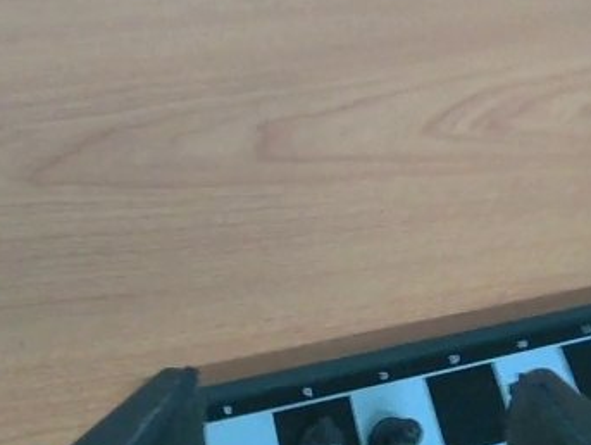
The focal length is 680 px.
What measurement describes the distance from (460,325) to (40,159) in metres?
0.210

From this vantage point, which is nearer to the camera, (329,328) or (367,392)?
(367,392)

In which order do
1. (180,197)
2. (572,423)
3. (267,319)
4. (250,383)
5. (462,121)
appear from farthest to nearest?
1. (462,121)
2. (180,197)
3. (267,319)
4. (250,383)
5. (572,423)

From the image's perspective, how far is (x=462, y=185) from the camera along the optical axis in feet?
1.117

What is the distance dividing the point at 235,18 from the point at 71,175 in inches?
5.00

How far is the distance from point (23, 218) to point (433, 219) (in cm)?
19.0

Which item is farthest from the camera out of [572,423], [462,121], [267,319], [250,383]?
[462,121]

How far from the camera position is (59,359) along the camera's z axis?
28.6 centimetres

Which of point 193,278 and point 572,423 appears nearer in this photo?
point 572,423

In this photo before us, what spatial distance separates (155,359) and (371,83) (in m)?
0.181

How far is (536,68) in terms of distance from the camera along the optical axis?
380 millimetres

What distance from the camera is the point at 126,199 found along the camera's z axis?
12.61 inches

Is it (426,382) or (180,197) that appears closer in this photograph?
(426,382)

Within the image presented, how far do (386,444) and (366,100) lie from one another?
178 mm

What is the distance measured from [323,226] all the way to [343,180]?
0.028 metres

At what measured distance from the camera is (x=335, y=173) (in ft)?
1.104

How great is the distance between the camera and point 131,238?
0.312 metres

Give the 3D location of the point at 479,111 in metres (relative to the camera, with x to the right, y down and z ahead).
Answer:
(0.102, -0.061, 0.362)

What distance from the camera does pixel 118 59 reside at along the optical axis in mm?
354

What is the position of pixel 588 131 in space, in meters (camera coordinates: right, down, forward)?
(0.164, -0.050, 0.363)

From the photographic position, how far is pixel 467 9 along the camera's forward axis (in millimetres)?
395

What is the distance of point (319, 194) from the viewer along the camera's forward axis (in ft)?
1.084

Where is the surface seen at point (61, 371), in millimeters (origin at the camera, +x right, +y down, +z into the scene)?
(-94, 59, 284)
